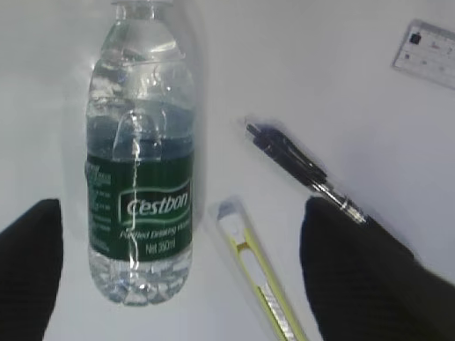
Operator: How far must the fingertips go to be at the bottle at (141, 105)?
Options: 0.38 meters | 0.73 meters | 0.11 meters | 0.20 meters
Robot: 0.11 meters
